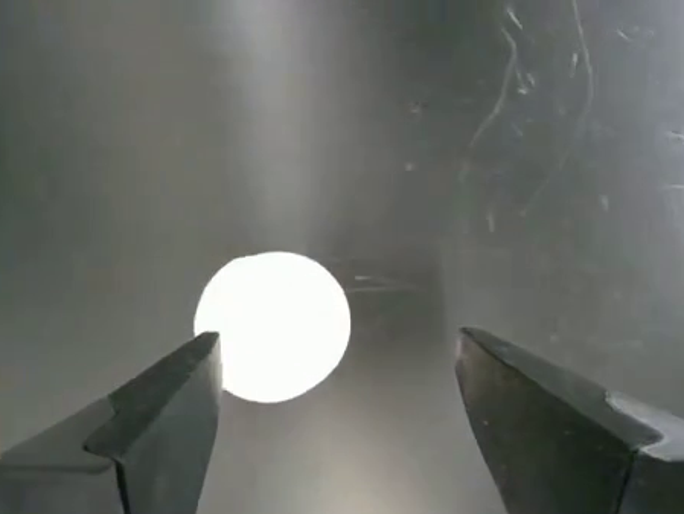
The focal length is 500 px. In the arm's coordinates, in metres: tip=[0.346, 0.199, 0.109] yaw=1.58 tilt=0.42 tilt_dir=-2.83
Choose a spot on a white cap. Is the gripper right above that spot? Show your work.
White cap: at (273, 327)
Going straight down, the gripper lands at: (361, 323)
Gap right in the picture ≈ -0.025 m
Gap up in the picture ≈ 0.003 m
Picture right, in the arm's axes = (cos(yaw), sin(yaw)) = (cos(1.58), sin(1.58)) = (-0.009, 1.000)
Picture up, in the arm's axes = (-sin(yaw), cos(yaw)) = (-1.000, -0.009)
Move = gap right * picture right + gap up * picture up = -0.025 * (-0.009, 1.000) + 0.003 * (-1.000, -0.009) = (-0.003, -0.025) m
New position = tip + move = (0.346, 0.199) + (-0.003, -0.025) = (0.343, 0.174) m
Distance to move = sqrt((-0.003)^2 + (-0.025)^2) = 0.025 m
Lined up (within 0.02 m)? 0.025 >= 0.02, so no
